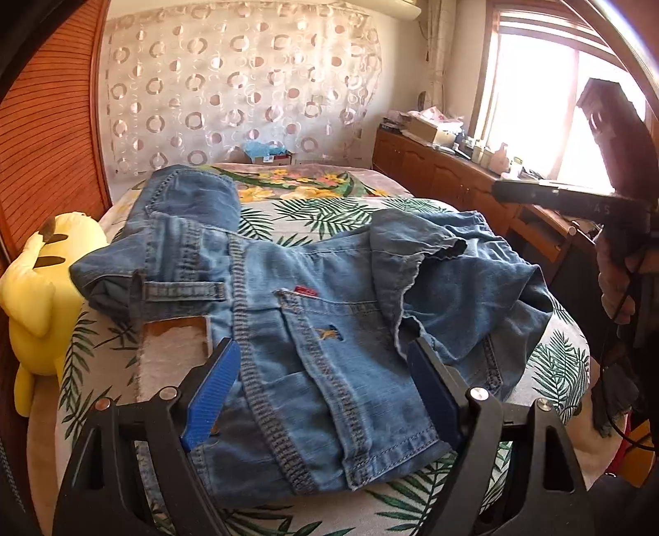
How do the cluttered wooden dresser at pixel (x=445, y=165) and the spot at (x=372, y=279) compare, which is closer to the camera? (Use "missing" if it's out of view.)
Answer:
The spot at (x=372, y=279) is closer to the camera.
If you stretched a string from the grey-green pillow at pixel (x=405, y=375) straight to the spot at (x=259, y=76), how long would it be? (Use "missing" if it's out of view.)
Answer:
missing
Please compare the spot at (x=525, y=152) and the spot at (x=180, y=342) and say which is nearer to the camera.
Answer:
The spot at (x=180, y=342) is closer to the camera.
